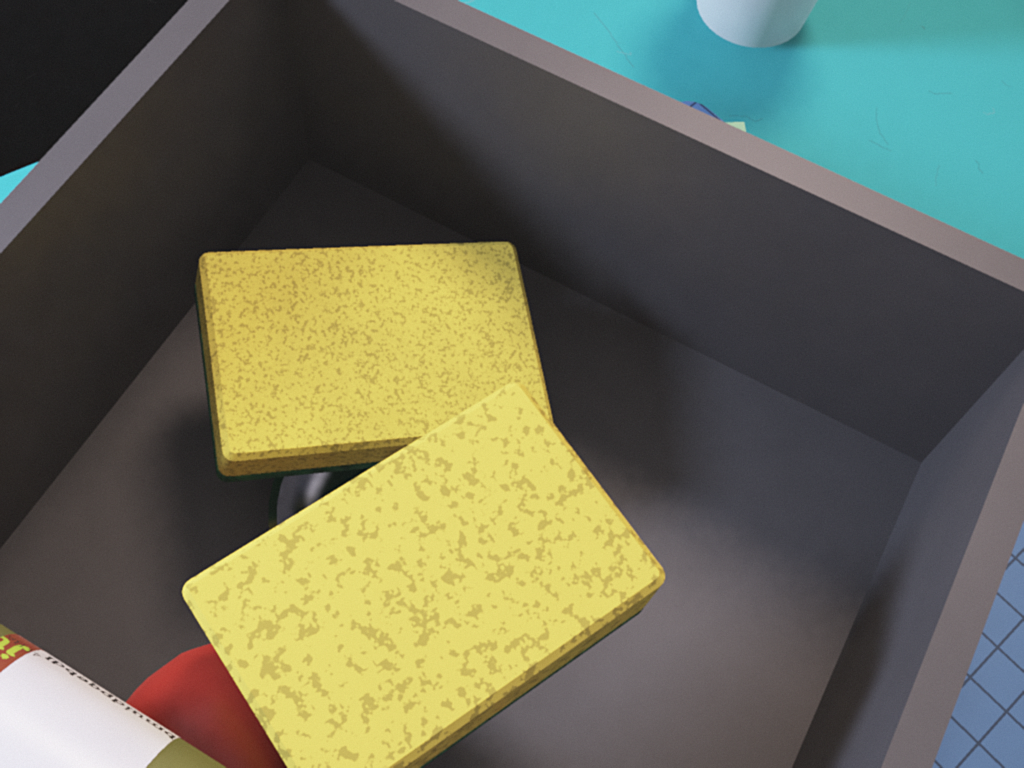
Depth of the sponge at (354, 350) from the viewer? 0.412 m or so.
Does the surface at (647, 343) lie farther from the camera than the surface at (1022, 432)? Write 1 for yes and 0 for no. 1
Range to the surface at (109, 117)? That's 0.377 m.
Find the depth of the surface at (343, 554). 0.320 m, roughly.
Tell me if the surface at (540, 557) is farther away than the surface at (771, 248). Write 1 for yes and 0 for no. 0
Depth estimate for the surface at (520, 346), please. Depth: 0.432 m.
